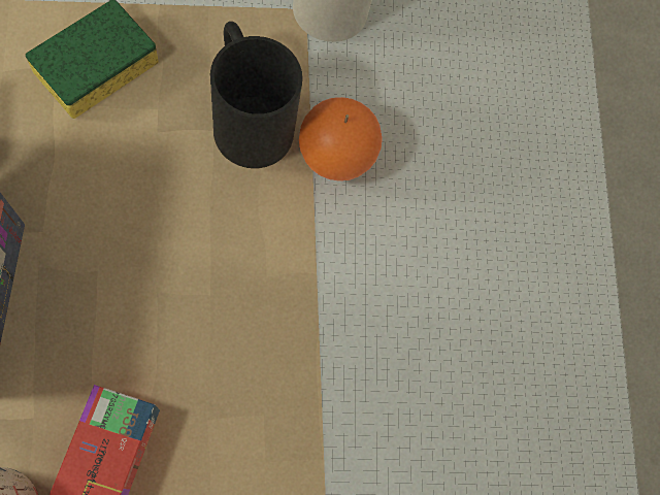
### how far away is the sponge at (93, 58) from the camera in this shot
Roughly 0.659 m from the viewpoint.

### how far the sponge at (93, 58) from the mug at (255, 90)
Estimated: 0.138 m.

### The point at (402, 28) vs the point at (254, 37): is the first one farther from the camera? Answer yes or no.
yes

